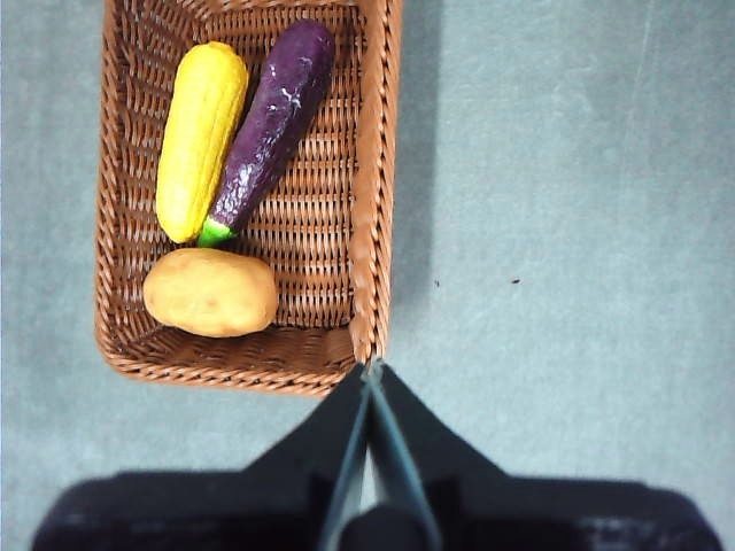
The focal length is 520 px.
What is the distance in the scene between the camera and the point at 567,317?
0.35 meters

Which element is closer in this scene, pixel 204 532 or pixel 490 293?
pixel 204 532

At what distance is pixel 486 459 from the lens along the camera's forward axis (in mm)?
86

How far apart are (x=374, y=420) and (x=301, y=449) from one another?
0.096 ft

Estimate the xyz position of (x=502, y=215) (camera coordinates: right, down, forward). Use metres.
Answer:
(0.087, -0.041, 0.358)

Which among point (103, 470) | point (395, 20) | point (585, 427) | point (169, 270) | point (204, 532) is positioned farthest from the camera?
point (103, 470)

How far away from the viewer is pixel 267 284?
0.33 meters

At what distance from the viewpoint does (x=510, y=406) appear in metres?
0.36

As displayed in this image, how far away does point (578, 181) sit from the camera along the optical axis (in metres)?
0.35

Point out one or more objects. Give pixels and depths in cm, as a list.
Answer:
- basket (373, 172): 29.3 cm

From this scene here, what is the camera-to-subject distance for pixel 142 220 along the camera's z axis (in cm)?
35.1

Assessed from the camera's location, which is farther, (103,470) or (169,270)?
(103,470)

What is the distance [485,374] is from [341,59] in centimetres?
24.3

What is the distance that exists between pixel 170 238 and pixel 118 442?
17.2 centimetres

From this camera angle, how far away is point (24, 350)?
0.42 metres

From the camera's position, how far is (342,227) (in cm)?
36.9

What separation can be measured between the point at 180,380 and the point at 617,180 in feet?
1.01

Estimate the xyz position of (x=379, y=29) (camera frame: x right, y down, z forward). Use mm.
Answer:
(2, -142, 302)
